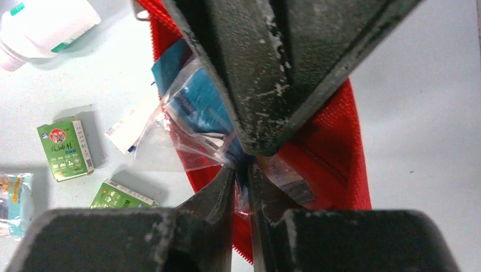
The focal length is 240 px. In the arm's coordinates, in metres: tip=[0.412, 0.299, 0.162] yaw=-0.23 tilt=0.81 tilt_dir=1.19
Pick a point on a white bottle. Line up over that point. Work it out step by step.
White bottle: pixel (44, 24)
Spot straight below the gripper: (241, 164)
Gap right in the image ≈ -0.163 m
Gap up in the image ≈ 0.112 m
Image right, in the arm's axes = (cos(yaw), sin(yaw)) = (cos(-0.23), sin(-0.23)) = (0.974, -0.228)
Image up, in the arm's axes = (-sin(yaw), cos(yaw)) = (0.228, 0.974)
Move = gap right * image right + gap up * image up = -0.163 * (0.974, -0.228) + 0.112 * (0.228, 0.974) = (-0.133, 0.146) m
Goal = tip + move = (0.412, 0.299) + (-0.133, 0.146) = (0.279, 0.445) m
Length of the move = sqrt((-0.133)^2 + 0.146^2) = 0.197 m
Lined up before moving (within 0.02 m)? 0.197 >= 0.02, so no
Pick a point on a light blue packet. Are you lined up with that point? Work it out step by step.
Light blue packet: pixel (15, 182)
Spot straight below the gripper: (241, 164)
Gap right in the image ≈ -0.221 m
Gap up in the image ≈ -0.042 m
Image right, in the arm's axes = (cos(yaw), sin(yaw)) = (cos(-0.23), sin(-0.23)) = (0.974, -0.228)
Image up, in the arm's axes = (-sin(yaw), cos(yaw)) = (0.228, 0.974)
Move = gap right * image right + gap up * image up = -0.221 * (0.974, -0.228) + (-0.042) * (0.228, 0.974) = (-0.225, 0.009) m
Goal = tip + move = (0.412, 0.299) + (-0.225, 0.009) = (0.187, 0.308) m
Length of the move = sqrt((-0.225)^2 + 0.009^2) = 0.225 m
Lined up (within 0.02 m)? 0.225 >= 0.02, so no
